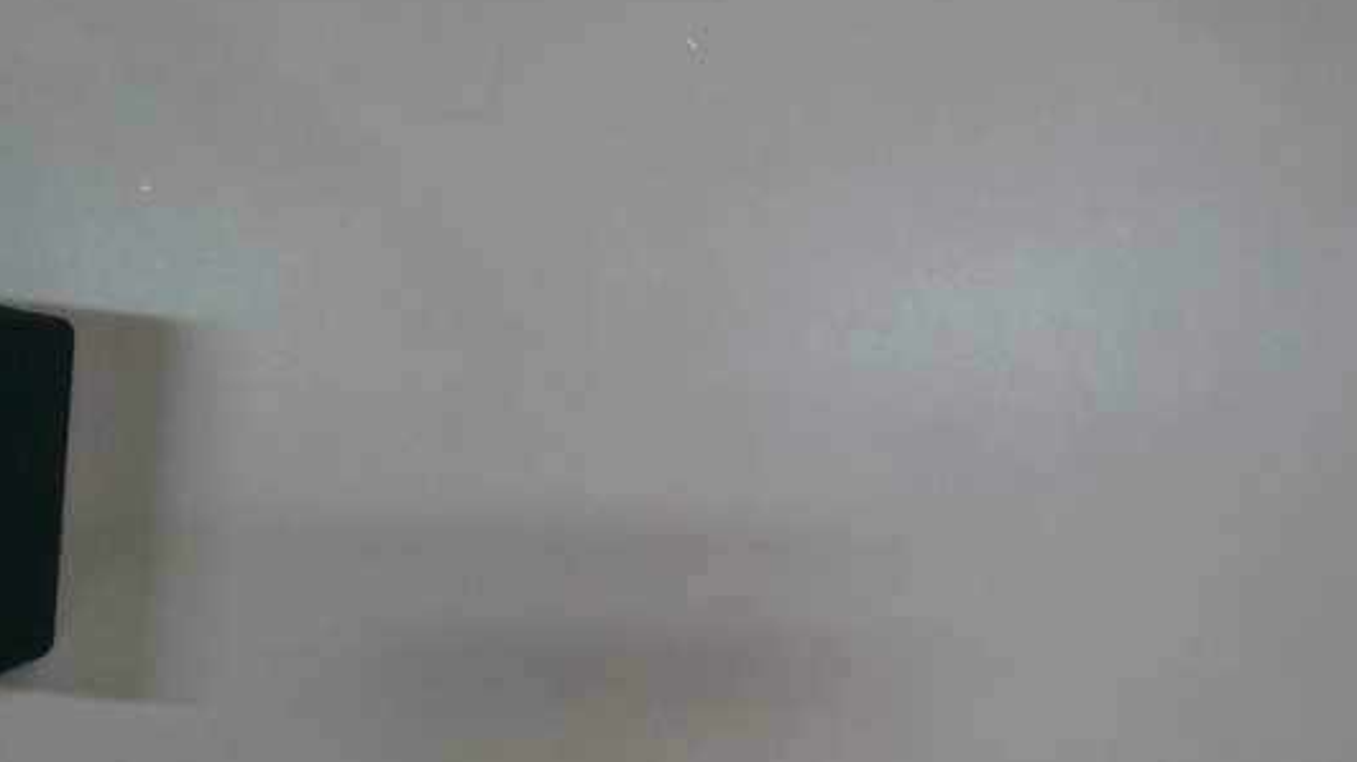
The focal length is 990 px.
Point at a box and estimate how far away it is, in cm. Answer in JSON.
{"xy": [21, 492], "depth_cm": 60.2}
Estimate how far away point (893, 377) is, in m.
0.624
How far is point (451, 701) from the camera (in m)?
0.643
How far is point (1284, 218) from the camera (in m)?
0.612
